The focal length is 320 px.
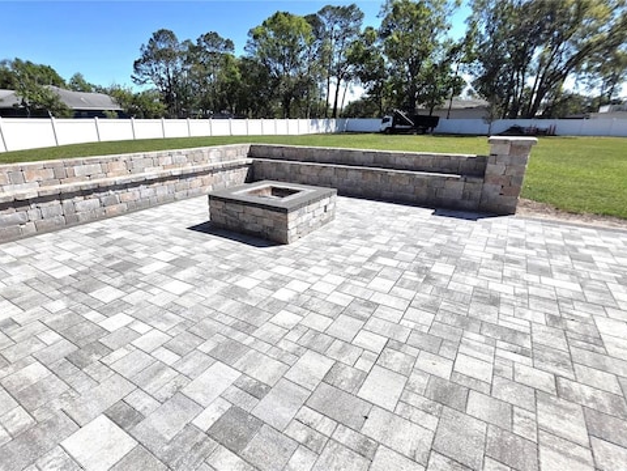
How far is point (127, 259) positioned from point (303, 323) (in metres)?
2.83

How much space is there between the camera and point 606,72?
31618 millimetres

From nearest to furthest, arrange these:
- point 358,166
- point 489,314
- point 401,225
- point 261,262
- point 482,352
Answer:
point 482,352
point 489,314
point 261,262
point 401,225
point 358,166

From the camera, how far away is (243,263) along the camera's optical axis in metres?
4.32

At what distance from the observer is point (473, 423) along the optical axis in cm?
216

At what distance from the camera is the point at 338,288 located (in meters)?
3.78

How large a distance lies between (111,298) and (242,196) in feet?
8.63

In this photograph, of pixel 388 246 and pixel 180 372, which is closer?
pixel 180 372

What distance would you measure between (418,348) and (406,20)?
1464 inches

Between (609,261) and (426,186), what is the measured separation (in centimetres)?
351

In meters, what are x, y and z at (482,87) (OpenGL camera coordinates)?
(16.51, 14.63, -33.30)

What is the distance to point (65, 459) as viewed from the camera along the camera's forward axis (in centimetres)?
172

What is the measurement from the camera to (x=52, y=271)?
3875mm

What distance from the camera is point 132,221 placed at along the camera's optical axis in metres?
5.93

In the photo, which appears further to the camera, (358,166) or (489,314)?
(358,166)

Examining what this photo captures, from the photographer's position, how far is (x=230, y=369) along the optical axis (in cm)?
247

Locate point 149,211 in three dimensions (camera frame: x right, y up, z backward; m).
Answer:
(-3.53, 0.52, -6.66)

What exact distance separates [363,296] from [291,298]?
2.62ft

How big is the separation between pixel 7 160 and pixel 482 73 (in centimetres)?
3784

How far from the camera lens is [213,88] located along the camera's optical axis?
41.2 metres

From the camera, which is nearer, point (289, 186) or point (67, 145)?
point (289, 186)

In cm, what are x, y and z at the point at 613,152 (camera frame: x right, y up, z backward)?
(1400, 390, -1638)

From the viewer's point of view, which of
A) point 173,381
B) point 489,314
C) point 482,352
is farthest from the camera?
point 489,314
